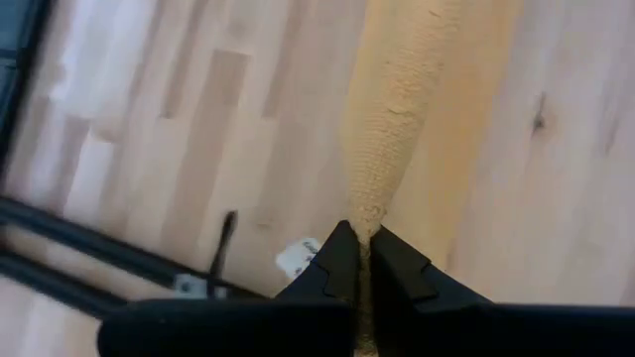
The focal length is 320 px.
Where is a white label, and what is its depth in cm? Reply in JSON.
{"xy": [294, 258], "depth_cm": 29.5}
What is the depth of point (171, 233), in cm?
33.1
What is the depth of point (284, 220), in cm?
30.2
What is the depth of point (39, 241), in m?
0.353
